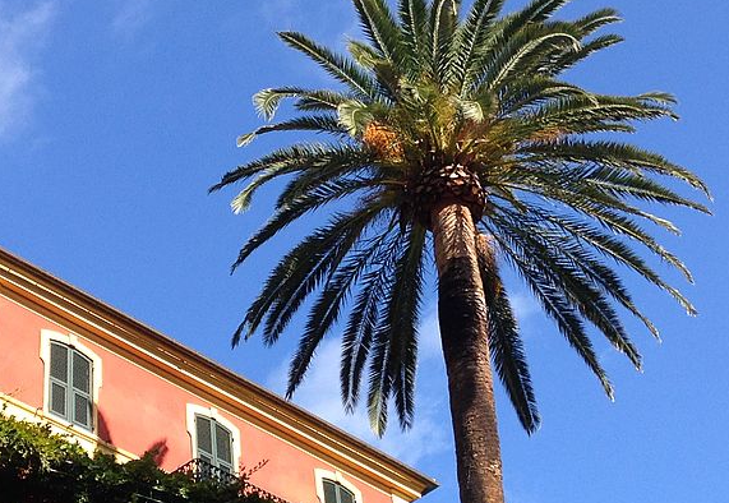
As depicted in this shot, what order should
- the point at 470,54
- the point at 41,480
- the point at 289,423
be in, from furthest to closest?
the point at 289,423
the point at 470,54
the point at 41,480

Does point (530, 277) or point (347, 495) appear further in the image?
point (347, 495)

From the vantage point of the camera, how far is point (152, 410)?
21.5 m

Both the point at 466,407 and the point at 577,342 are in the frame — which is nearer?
the point at 466,407

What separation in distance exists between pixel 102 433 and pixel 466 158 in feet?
25.2

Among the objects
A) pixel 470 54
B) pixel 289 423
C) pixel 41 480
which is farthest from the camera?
pixel 289 423

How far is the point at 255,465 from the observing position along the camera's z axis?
76.2 ft

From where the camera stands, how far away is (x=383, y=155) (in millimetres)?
18803

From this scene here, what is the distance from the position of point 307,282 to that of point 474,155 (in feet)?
11.7

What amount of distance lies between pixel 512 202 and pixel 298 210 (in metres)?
3.49

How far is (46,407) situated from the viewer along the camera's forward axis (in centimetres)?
1929

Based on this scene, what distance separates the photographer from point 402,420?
21.1m

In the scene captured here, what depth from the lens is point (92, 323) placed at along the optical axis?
21.0m

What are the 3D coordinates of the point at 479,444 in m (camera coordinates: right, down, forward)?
(1.60, 2.70, 16.70)

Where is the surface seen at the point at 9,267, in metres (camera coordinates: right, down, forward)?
(-5.93, 0.26, 19.81)

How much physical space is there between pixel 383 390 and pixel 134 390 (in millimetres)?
4496

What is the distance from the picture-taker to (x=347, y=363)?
819 inches

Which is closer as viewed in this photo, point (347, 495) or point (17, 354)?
point (17, 354)

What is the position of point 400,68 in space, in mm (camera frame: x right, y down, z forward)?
(564, -2901, 19110)

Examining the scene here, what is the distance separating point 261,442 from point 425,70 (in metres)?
8.69

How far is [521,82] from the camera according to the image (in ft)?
60.9

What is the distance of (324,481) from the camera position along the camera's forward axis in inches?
985

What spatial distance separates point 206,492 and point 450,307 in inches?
181
